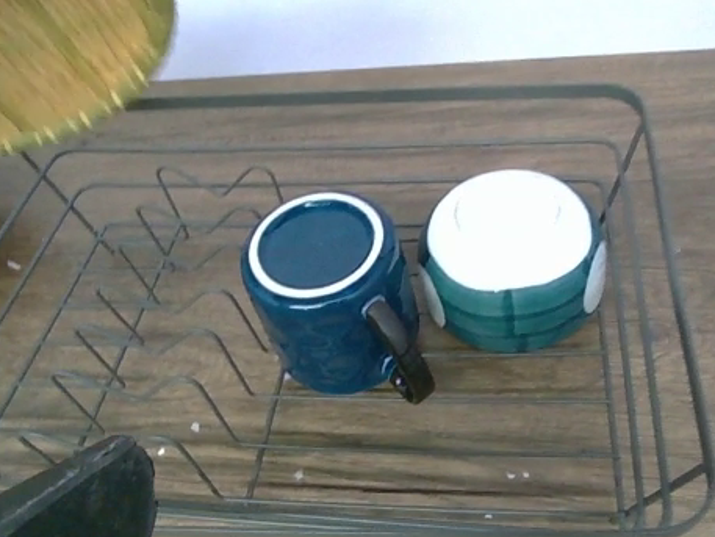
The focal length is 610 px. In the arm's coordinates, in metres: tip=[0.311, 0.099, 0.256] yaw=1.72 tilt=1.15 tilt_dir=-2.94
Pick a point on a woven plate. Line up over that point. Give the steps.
Woven plate: at (32, 14)
Spot straight below the gripper: below the image
Offset right in the image ≈ -0.193 m
Offset up in the image ≈ 0.229 m
Image right, in the arm's axes = (cos(yaw), sin(yaw)) = (cos(1.72), sin(1.72)) = (-0.149, 0.989)
Image up, in the arm's axes = (-sin(yaw), cos(yaw)) = (-0.989, -0.149)
Move = offset right · image right + offset up · image up = -0.193 · (-0.149, 0.989) + 0.229 · (-0.989, -0.149) = (-0.198, -0.225) m
Goal = tip + move = (0.311, 0.099) + (-0.198, -0.225) = (0.113, -0.126) m
Length of the move = √((-0.198)² + (-0.225)²) = 0.300 m
Lined up to begin with (within 0.02 m)? 0.300 ≥ 0.02, so no
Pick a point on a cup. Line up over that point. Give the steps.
Cup: at (512, 249)
Spot straight below the gripper: below the image
Offset right in the image ≈ 0.023 m
Offset up in the image ≈ 0.179 m
Image right, in the arm's axes = (cos(yaw), sin(yaw)) = (cos(1.72), sin(1.72)) = (-0.149, 0.989)
Image up, in the arm's axes = (-sin(yaw), cos(yaw)) = (-0.989, -0.149)
Move = offset right · image right + offset up · image up = 0.023 · (-0.149, 0.989) + 0.179 · (-0.989, -0.149) = (-0.180, -0.004) m
Goal = tip + move = (0.311, 0.099) + (-0.180, -0.004) = (0.131, 0.095) m
Length of the move = √((-0.180)² + (-0.004)²) = 0.180 m
Lined up to begin with (within 0.02 m)? 0.180 ≥ 0.02, so no
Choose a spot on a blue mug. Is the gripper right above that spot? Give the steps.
Blue mug: at (321, 281)
Spot straight below the gripper: below the image
Offset right in the image ≈ -0.073 m
Offset up in the image ≈ 0.149 m
Image right, in the arm's axes = (cos(yaw), sin(yaw)) = (cos(1.72), sin(1.72)) = (-0.149, 0.989)
Image up, in the arm's axes = (-sin(yaw), cos(yaw)) = (-0.989, -0.149)
Move = offset right · image right + offset up · image up = -0.073 · (-0.149, 0.989) + 0.149 · (-0.989, -0.149) = (-0.136, -0.094) m
Goal = tip + move = (0.311, 0.099) + (-0.136, -0.094) = (0.175, 0.005) m
Length of the move = √((-0.136)² + (-0.094)²) = 0.165 m
Lined up (within 0.02 m)? 0.165 ≥ 0.02, so no
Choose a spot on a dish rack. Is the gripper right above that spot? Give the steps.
Dish rack: at (665, 335)
Spot straight below the gripper: below the image
Offset right in the image ≈ 0.115 m
Offset up in the image ≈ 0.175 m
Image right, in the arm's axes = (cos(yaw), sin(yaw)) = (cos(1.72), sin(1.72)) = (-0.149, 0.989)
Image up, in the arm's axes = (-sin(yaw), cos(yaw)) = (-0.989, -0.149)
Move = offset right · image right + offset up · image up = 0.115 · (-0.149, 0.989) + 0.175 · (-0.989, -0.149) = (-0.190, 0.088) m
Goal = tip + move = (0.311, 0.099) + (-0.190, 0.088) = (0.121, 0.187) m
Length of the move = √((-0.190)² + 0.088²) = 0.209 m
Lined up (within 0.02 m)? 0.209 ≥ 0.02, so no
